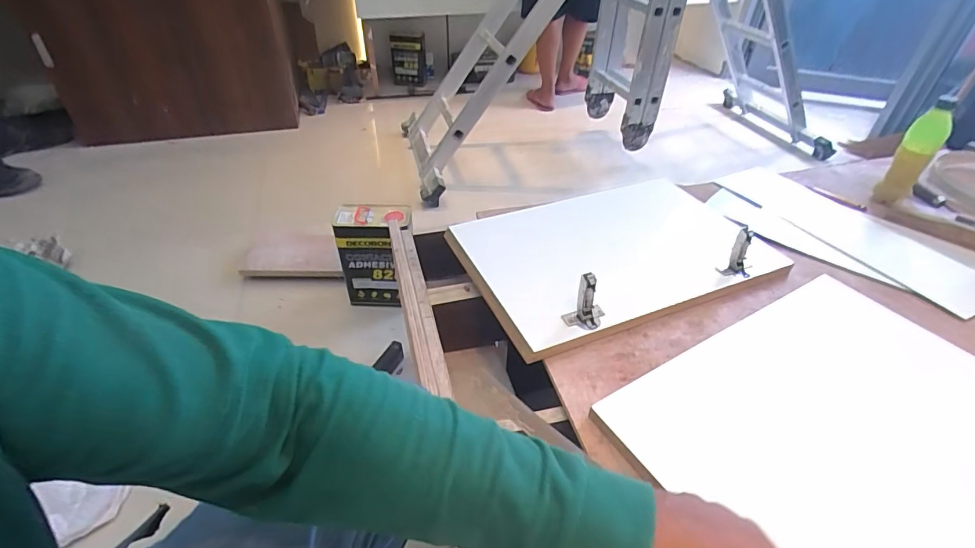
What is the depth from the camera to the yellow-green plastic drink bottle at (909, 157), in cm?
90.3
